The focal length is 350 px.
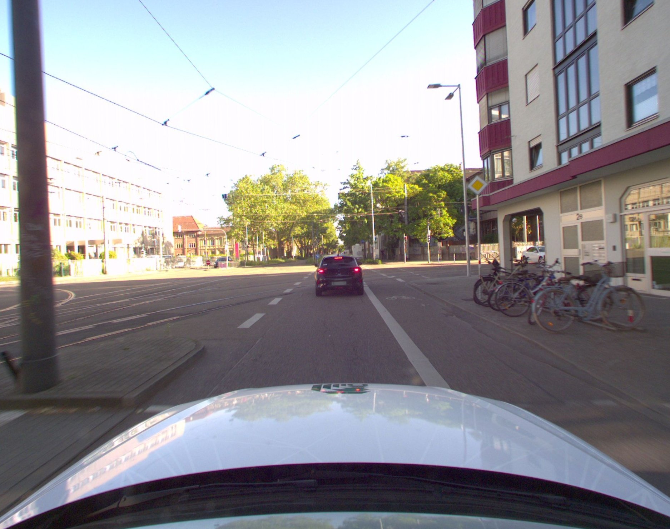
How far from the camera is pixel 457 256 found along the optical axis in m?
41.6

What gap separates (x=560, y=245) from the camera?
1264 cm

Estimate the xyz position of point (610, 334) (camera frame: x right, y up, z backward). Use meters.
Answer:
(4.30, -1.07, -5.45)

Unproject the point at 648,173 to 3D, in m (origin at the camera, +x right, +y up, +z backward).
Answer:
(8.07, 2.32, -8.84)

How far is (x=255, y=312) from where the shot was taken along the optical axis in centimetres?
914

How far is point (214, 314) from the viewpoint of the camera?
919 cm

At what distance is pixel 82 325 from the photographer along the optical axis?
8424 mm

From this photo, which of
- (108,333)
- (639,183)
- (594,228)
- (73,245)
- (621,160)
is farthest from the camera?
(73,245)

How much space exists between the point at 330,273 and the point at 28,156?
27.8ft

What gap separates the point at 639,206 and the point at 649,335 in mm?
5898

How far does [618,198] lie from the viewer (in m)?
9.86

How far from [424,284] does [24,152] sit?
490 inches

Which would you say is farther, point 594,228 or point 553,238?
point 553,238

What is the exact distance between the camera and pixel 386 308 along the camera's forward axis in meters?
9.22

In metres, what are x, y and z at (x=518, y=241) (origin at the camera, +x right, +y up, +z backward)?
(22.62, 2.78, -42.72)

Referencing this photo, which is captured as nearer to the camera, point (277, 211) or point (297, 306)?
point (297, 306)

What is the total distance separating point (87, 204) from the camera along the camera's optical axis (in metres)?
66.1

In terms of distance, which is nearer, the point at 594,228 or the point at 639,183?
the point at 639,183

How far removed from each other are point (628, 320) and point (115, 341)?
360 inches

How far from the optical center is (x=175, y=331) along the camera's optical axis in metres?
6.88

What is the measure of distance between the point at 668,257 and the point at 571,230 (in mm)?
2647

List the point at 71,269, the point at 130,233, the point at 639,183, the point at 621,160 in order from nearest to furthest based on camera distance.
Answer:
the point at 621,160 < the point at 639,183 < the point at 71,269 < the point at 130,233

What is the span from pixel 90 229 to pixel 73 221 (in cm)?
442
